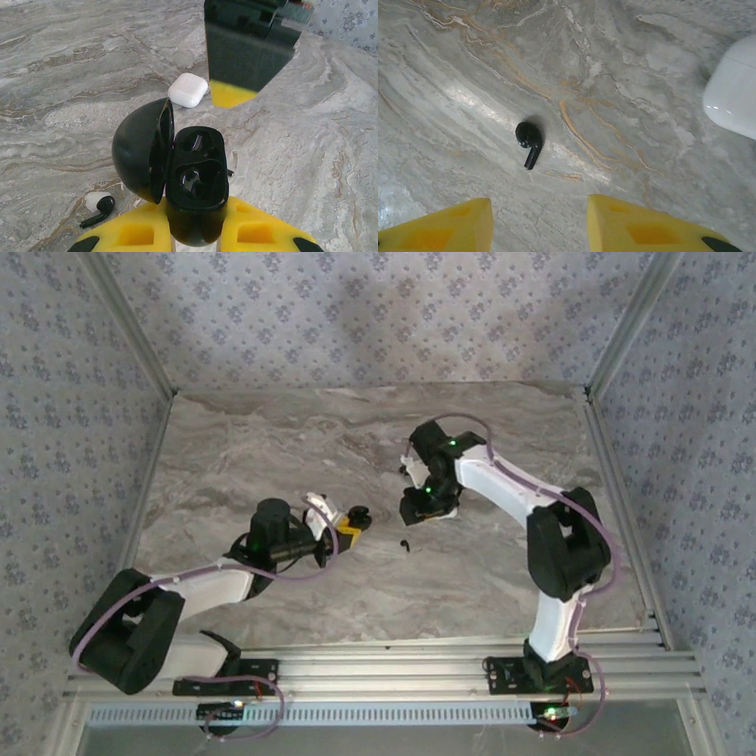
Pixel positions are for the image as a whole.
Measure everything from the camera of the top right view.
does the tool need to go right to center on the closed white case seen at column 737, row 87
Yes.
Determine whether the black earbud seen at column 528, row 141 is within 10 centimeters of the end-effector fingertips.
Yes.
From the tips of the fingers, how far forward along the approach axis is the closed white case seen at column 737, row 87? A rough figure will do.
4 centimeters.
